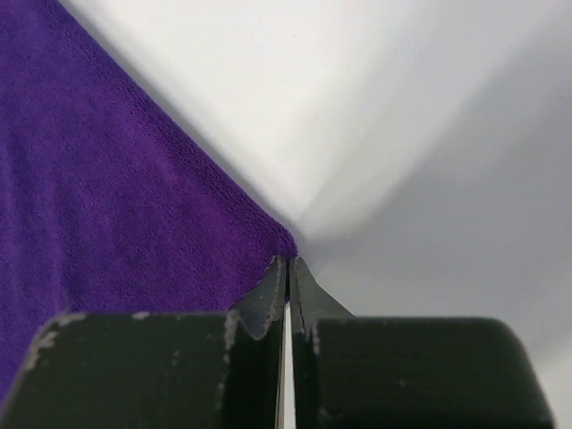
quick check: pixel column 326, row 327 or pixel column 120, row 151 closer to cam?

pixel column 326, row 327

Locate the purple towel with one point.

column 108, row 197

